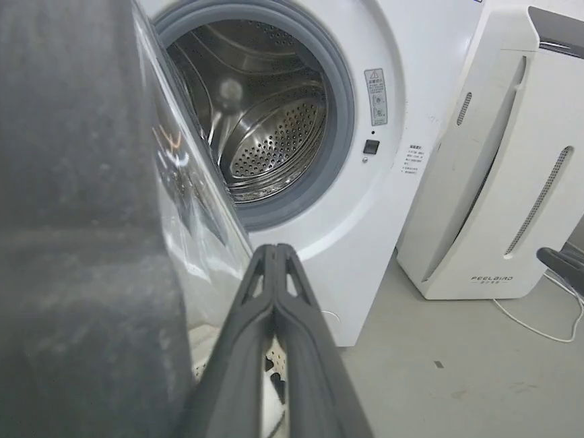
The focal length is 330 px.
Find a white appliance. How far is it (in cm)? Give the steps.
Location: (527, 168)
Edges: (472, 299), (583, 22)
Size in the image = √((583 - 472)² + (299 - 22)²) = 298 px
Physical size ≈ 73.8 cm
Depth = focal length · physical size / size in the image = 330 · 73.8 / 298 = 81.7 cm
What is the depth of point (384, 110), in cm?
49.4
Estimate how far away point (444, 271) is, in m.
0.920
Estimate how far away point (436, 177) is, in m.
0.935
